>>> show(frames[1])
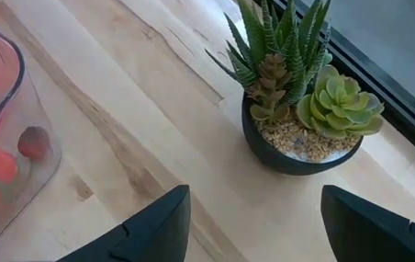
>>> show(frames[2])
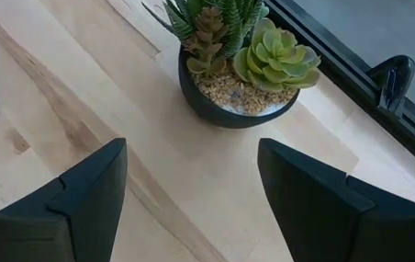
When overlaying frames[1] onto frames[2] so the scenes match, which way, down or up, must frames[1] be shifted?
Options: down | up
up
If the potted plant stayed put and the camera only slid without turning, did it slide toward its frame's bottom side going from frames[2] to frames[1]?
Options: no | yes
no
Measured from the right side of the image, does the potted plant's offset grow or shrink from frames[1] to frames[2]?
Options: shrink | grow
grow
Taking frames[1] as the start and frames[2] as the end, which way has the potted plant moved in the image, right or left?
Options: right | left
left
